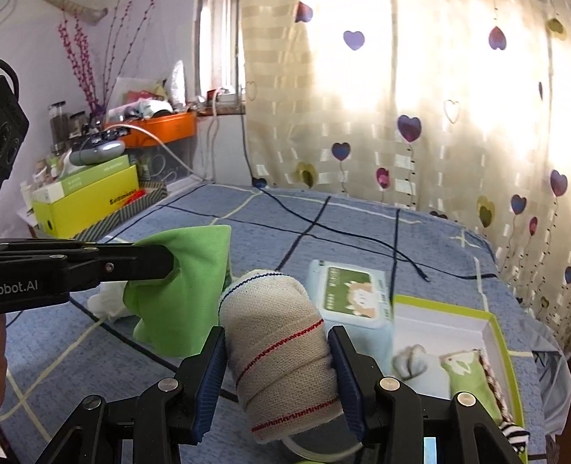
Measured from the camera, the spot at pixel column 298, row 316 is 11 cm away.
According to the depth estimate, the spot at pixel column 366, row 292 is 25 cm from the camera.
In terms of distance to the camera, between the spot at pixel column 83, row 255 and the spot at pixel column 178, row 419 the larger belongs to the spot at pixel column 83, row 255.
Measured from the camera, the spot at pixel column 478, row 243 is 47 cm away.
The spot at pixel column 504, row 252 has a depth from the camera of 49 cm.
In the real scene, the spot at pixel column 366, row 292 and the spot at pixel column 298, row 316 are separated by 16 cm, point to point.
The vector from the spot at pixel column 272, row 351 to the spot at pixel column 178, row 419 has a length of 4 cm.
